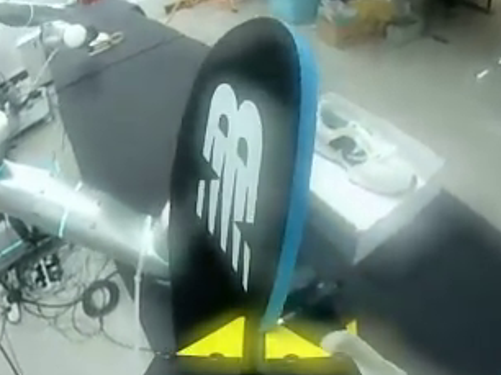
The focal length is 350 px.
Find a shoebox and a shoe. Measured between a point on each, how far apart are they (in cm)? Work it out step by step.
Shoebox: pixel (352, 238), depth: about 58.0 cm
Shoe: pixel (344, 141), depth: about 75.7 cm
Difference in the image plane: about 19.7 cm
Depth difference = 75.7 - 58.0 = 17.7 cm
Straight-line distance = sqrt(difference in the image plane^2 + depth difference^2) = sqrt(19.7^2 + 17.7^2) = 26.5 cm
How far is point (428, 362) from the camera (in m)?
0.48
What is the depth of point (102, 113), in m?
1.12
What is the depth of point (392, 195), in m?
0.70
